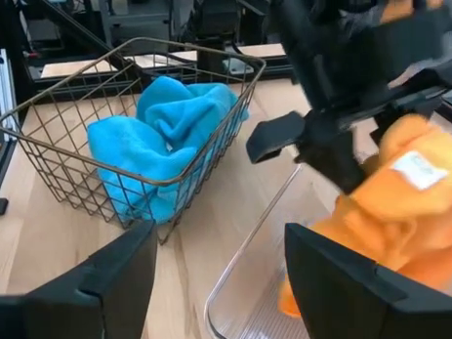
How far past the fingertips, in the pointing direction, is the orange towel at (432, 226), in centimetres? Approx. 7.8 cm.
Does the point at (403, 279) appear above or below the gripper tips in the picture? Below.
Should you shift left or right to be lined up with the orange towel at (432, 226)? Right.
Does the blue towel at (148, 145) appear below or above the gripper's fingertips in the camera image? Above.
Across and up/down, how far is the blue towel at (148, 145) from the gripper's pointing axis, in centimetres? 6.9 cm left, 4.8 cm down.
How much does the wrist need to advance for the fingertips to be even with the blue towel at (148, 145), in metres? Approx. 0.300 m.
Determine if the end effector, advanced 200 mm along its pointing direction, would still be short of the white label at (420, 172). Nope.
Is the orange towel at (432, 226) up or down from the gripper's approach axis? Down.
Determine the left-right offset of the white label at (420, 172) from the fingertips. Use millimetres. 129 mm right.
